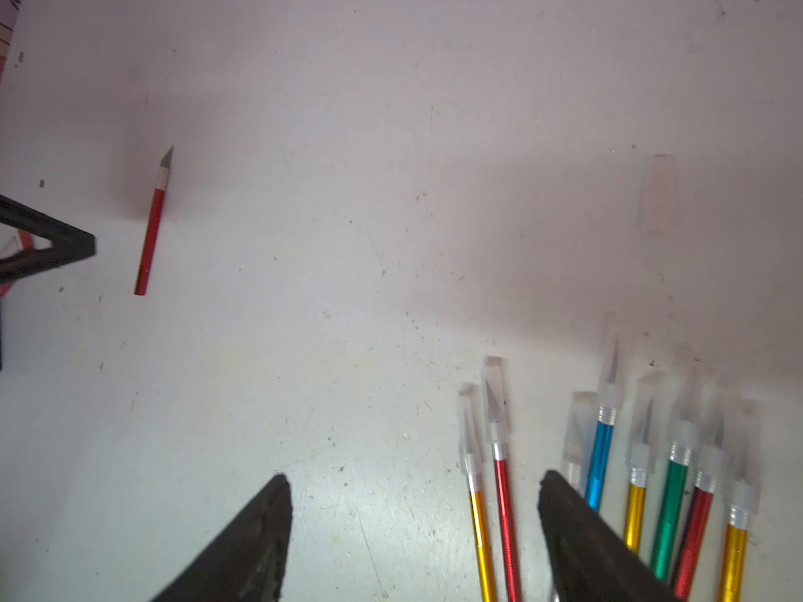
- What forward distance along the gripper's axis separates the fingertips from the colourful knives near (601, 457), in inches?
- Still 2.7in.
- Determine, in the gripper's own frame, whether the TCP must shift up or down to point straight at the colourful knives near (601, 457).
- Move down.
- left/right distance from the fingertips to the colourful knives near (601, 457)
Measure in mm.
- Something like 98mm to the right.
